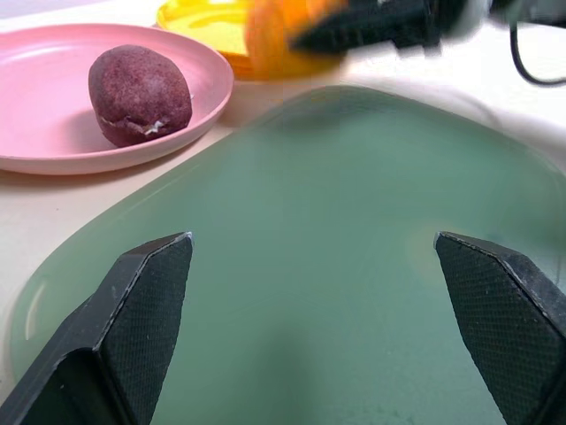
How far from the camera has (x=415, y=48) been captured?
0.681 feet

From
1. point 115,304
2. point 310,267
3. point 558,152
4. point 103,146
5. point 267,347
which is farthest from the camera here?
point 558,152

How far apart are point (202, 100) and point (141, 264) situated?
0.222 m

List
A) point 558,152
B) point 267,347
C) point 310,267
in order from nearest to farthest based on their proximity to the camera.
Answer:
point 267,347, point 310,267, point 558,152

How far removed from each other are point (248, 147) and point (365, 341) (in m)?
0.145

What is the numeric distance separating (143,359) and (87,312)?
0.049ft

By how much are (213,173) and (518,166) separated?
8.36 inches

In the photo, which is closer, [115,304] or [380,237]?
[115,304]

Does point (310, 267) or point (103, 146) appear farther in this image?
point (103, 146)

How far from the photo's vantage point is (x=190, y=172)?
211mm

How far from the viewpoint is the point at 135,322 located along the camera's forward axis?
6.7 cm

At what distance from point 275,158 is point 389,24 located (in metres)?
0.100

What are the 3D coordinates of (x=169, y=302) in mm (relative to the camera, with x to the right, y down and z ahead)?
(-27, 21, 83)

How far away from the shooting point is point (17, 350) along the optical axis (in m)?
0.127

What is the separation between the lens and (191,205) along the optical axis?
189 millimetres

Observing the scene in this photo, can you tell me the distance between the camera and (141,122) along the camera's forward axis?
0.198m

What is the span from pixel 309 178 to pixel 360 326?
0.324ft

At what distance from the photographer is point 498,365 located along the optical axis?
73 mm

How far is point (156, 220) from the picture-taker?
0.180 meters

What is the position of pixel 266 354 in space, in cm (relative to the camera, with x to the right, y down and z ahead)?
(-0.6, 5.4, 13.2)

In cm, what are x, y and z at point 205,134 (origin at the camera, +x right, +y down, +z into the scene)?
(-5.4, -5.6, 24.3)

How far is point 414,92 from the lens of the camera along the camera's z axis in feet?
1.082

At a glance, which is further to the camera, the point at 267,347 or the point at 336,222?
the point at 336,222
